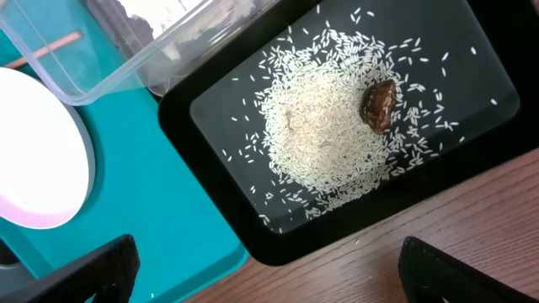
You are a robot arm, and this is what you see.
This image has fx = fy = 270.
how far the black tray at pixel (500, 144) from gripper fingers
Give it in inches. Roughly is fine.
9 in.
